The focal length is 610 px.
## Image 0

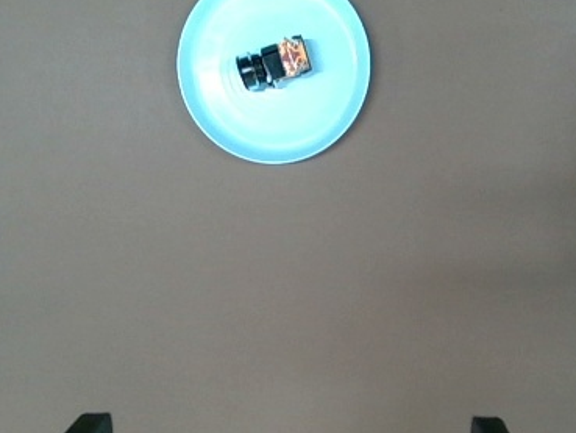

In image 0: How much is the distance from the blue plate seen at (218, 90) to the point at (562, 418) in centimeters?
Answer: 49cm
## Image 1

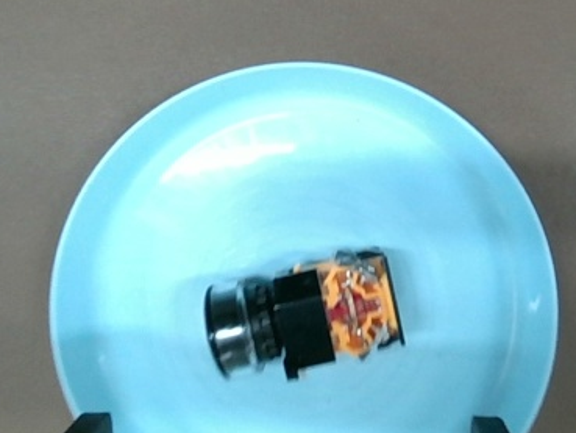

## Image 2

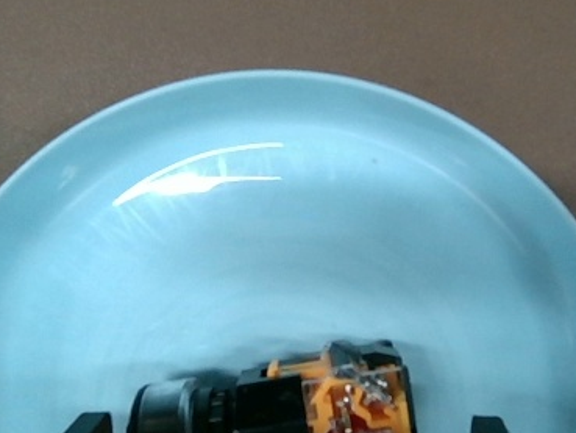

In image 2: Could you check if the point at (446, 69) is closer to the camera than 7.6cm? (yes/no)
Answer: no
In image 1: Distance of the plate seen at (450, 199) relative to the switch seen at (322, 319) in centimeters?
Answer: 7cm
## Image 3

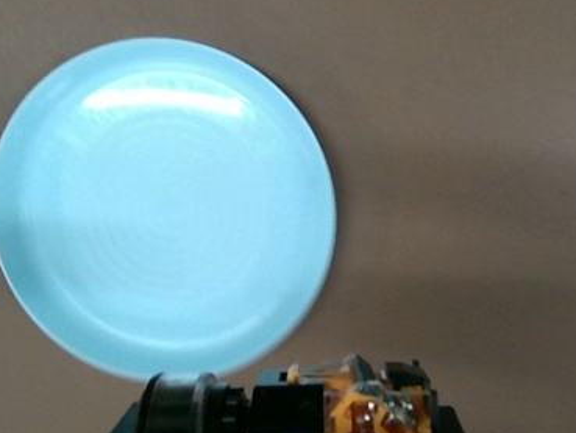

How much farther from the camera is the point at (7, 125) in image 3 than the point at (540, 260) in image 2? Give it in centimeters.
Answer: 17cm
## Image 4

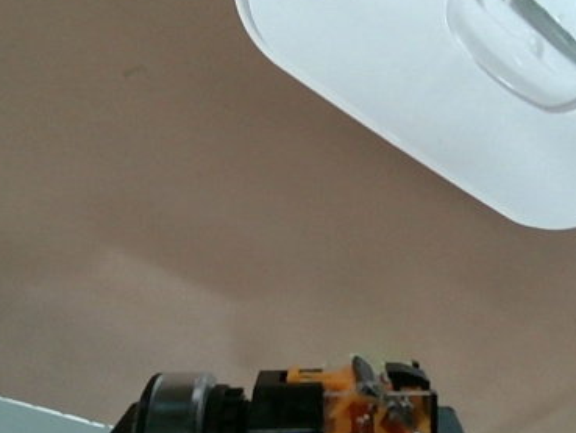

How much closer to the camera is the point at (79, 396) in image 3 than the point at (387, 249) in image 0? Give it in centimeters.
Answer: 25cm
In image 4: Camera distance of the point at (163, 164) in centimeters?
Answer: 57cm
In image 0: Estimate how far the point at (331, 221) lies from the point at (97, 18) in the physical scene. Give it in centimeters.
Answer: 31cm
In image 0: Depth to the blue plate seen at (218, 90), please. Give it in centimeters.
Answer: 60cm
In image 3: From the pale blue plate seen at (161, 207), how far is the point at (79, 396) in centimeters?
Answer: 13cm
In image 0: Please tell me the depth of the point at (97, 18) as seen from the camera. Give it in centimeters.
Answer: 61cm
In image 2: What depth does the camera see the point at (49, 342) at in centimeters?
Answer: 17cm
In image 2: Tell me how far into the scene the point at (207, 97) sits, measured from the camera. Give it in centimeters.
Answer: 15cm
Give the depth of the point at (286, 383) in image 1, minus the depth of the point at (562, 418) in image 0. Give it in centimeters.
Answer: -38cm
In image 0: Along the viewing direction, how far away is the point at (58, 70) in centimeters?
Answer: 62cm
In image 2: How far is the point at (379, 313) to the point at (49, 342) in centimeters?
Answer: 9cm
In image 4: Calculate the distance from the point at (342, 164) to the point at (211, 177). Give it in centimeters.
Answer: 13cm
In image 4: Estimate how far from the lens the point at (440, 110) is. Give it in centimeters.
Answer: 36cm
